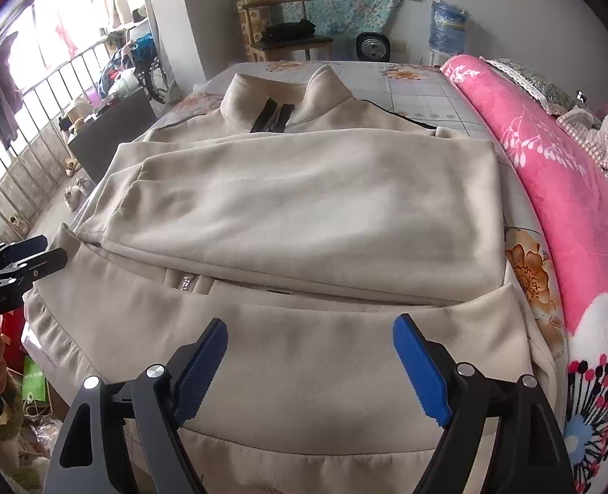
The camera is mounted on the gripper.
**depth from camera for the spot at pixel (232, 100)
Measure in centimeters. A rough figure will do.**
28

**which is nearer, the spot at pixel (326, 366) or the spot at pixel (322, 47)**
spot at pixel (326, 366)

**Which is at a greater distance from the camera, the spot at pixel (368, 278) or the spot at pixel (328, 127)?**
spot at pixel (328, 127)

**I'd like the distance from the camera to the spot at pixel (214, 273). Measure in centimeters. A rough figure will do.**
17

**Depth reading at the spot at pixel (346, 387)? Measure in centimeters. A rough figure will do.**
13

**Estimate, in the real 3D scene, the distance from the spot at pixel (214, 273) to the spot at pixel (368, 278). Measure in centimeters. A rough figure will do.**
10

